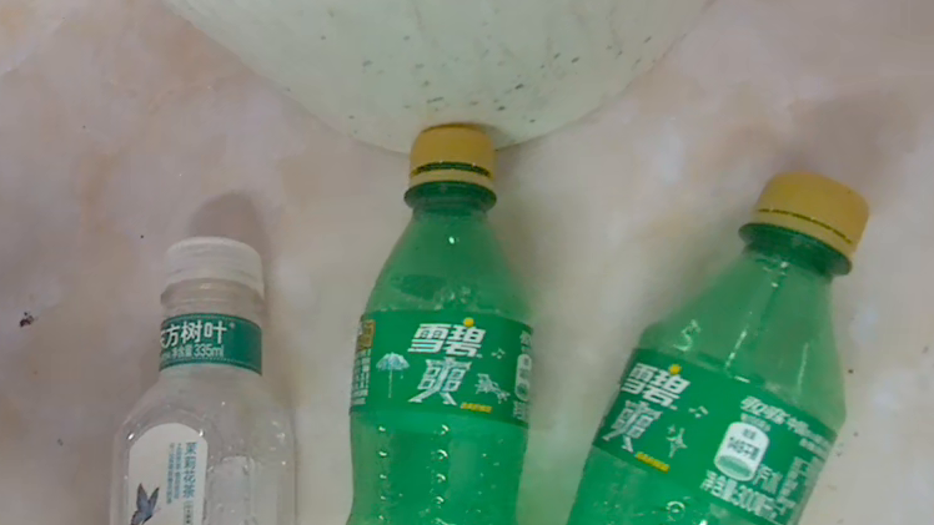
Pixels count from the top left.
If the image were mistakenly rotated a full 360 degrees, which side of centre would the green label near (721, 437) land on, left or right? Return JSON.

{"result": "right"}

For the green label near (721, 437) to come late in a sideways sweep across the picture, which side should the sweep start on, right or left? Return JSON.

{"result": "left"}

